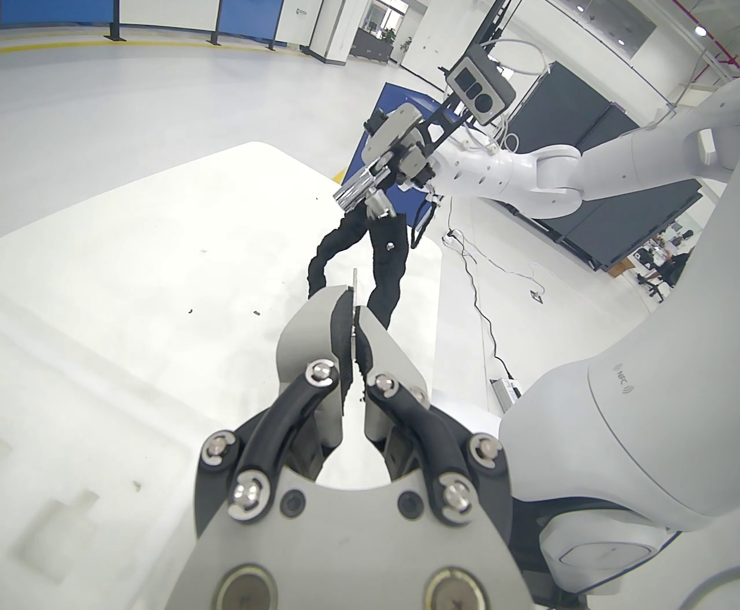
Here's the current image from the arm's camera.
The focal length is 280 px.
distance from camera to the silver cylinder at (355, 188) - 27.9 centimetres
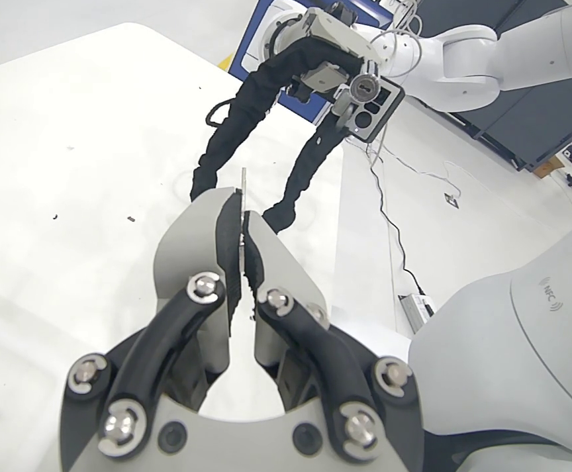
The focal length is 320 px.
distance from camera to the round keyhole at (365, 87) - 21.4 centimetres
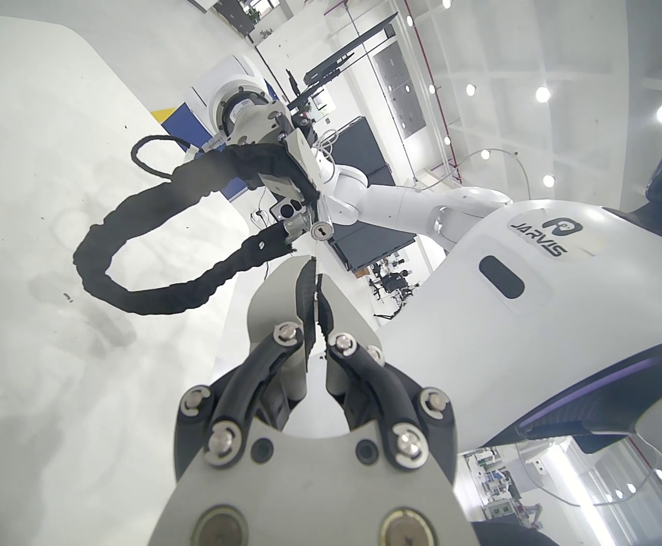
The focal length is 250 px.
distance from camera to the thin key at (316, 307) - 11.9 centimetres
